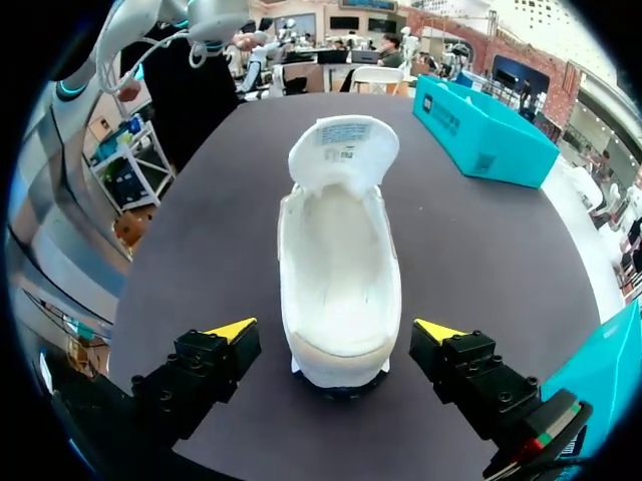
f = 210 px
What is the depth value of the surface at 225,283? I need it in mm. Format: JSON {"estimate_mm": 236}
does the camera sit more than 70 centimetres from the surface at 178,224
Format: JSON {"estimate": false}
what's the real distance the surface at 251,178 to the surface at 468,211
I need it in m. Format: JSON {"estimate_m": 0.387}
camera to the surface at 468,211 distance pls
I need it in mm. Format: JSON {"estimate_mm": 301}
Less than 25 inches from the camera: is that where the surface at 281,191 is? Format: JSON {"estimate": true}
